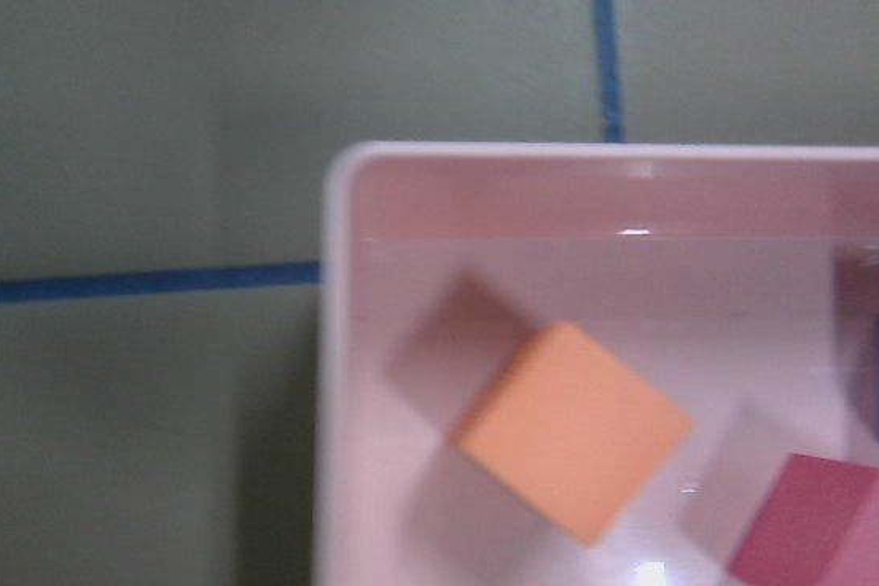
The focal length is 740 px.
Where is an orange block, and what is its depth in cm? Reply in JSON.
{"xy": [569, 429], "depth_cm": 27.5}
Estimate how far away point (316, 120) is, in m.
0.330
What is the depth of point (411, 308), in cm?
33.1
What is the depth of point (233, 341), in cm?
32.8
